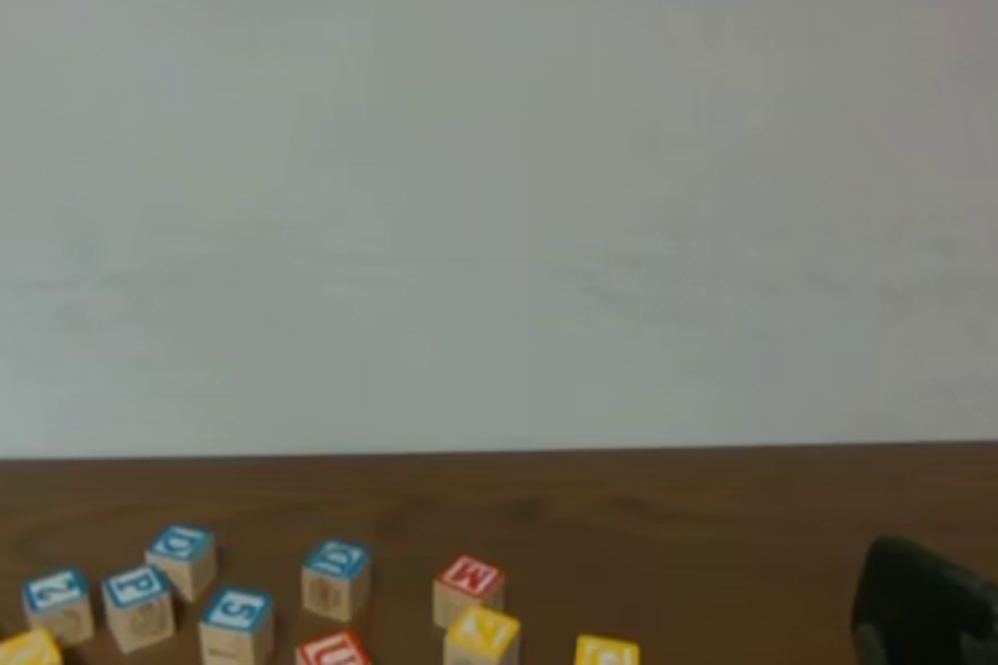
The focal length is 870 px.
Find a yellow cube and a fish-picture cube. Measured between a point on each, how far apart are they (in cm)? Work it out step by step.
Yellow cube: at (478, 652), depth ≈ 43.0 cm
Fish-picture cube: at (134, 588), depth ≈ 47.2 cm
Difference across the image ≈ 18.5 cm
Depth difference = 47.2 − 43.0 = 4.2 cm
Straight-line distance = √(difference across the image² + depth difference²) = √(18.5² + 4.2²) = 19.0 cm
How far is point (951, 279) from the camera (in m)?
0.633
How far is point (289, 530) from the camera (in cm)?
57.5
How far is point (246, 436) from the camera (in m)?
0.660
